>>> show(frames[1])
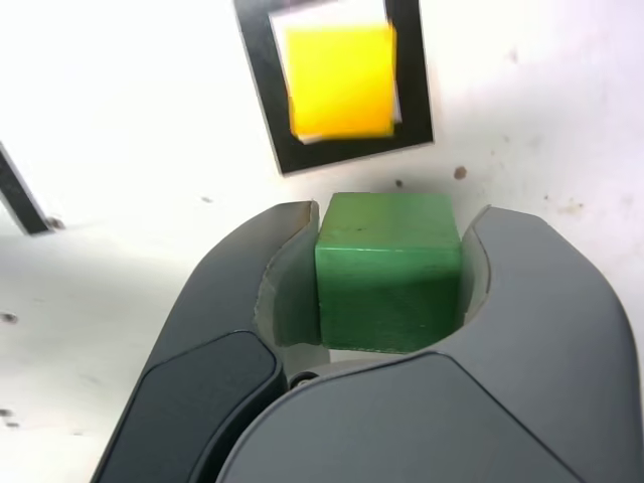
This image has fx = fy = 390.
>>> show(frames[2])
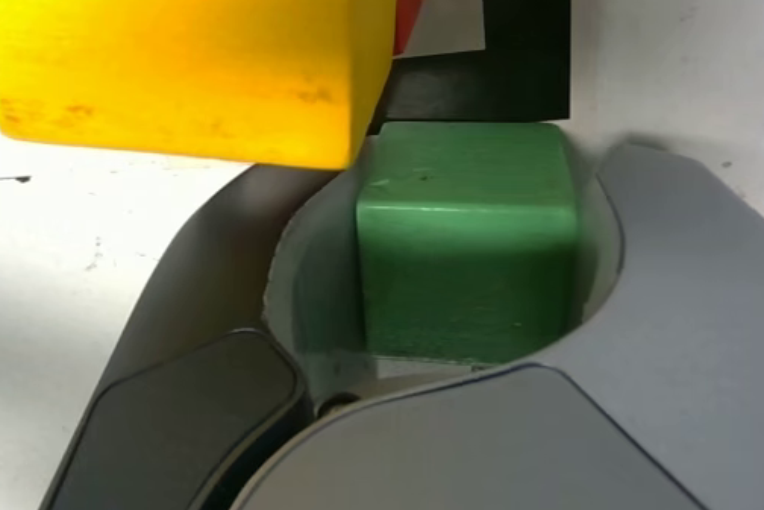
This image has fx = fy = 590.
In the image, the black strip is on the right.
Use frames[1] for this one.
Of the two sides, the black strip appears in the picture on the left.
